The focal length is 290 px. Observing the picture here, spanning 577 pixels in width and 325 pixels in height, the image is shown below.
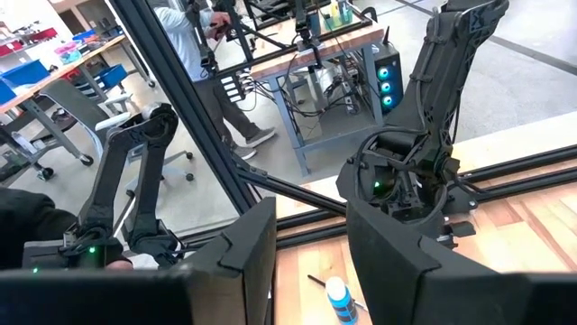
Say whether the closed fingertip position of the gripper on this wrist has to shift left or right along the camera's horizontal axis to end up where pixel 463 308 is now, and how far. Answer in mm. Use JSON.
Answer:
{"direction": "right", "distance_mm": 18}

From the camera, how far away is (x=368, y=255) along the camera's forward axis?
0.084 m

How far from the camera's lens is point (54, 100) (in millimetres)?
2056

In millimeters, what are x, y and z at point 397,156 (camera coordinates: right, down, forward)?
(168, -5, 447)

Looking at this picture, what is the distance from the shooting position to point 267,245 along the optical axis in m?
0.082

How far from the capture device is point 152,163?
58.0cm

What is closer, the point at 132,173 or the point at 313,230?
the point at 313,230

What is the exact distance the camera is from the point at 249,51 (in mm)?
1785

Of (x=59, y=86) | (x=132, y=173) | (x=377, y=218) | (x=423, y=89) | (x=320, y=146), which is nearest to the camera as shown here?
(x=377, y=218)

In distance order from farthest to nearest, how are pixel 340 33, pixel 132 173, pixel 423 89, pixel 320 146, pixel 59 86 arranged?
pixel 132 173
pixel 59 86
pixel 320 146
pixel 340 33
pixel 423 89

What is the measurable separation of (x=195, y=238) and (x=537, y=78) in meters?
2.626

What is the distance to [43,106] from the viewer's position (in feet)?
11.249

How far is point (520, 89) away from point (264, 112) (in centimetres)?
217.7

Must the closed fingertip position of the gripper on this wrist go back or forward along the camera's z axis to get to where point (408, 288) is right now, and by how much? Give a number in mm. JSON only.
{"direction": "back", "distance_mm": 46}

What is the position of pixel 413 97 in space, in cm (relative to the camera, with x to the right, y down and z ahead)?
(19.8, -9.8, 45.7)

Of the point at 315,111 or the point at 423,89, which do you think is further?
the point at 315,111

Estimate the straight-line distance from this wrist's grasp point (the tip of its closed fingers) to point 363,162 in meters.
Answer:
0.333

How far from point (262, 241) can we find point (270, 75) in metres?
1.721

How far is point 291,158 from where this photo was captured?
7.554 feet

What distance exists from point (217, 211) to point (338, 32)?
1462mm

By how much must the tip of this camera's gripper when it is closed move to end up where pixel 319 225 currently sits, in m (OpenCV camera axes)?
(0.062, 0.127, 0.543)

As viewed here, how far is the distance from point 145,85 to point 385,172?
5119mm

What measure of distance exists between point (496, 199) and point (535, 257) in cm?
12.8

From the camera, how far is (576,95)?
188.7 centimetres

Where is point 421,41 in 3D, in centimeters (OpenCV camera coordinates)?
(147.9, -129.6, 320.1)

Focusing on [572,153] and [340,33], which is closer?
[572,153]

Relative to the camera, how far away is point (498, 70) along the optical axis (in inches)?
93.78
